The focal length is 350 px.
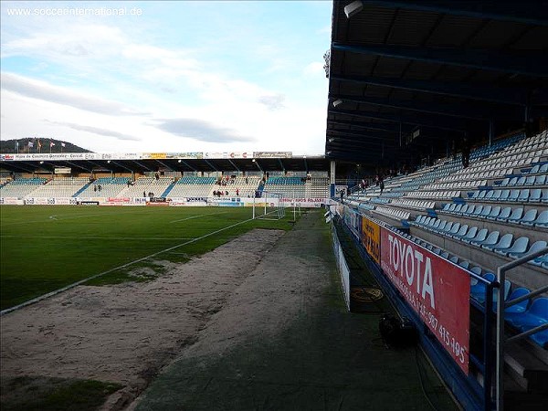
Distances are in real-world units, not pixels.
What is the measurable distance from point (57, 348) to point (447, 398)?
16.4 ft

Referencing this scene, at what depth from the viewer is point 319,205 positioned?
53.2m

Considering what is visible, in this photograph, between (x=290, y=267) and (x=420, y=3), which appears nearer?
(x=420, y=3)

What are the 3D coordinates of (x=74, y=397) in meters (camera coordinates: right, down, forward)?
(-2.08, 2.01, 3.70)

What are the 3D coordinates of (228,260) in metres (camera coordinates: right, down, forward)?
(-1.52, 1.85, 11.89)

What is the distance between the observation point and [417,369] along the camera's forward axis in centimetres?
430

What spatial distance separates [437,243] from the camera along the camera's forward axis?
27.8 ft

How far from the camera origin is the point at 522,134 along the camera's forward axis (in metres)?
18.3

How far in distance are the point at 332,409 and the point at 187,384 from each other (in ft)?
5.36

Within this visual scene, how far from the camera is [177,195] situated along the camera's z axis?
58.3m

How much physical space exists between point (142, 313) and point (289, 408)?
13.1 feet

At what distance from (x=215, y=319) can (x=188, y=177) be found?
59.4 m

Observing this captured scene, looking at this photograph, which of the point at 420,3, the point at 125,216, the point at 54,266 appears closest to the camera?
the point at 420,3

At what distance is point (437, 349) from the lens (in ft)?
14.0

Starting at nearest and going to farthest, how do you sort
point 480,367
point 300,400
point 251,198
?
point 480,367 → point 300,400 → point 251,198

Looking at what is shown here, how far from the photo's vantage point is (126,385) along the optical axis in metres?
3.98

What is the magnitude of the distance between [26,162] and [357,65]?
227ft

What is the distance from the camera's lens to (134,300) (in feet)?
24.3

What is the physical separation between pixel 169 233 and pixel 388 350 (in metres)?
16.6

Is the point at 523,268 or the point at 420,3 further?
the point at 420,3

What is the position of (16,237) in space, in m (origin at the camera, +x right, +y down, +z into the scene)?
(-12.54, 1.58, 17.30)

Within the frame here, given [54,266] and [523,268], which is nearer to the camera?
[523,268]

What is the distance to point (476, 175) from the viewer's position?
42.6ft
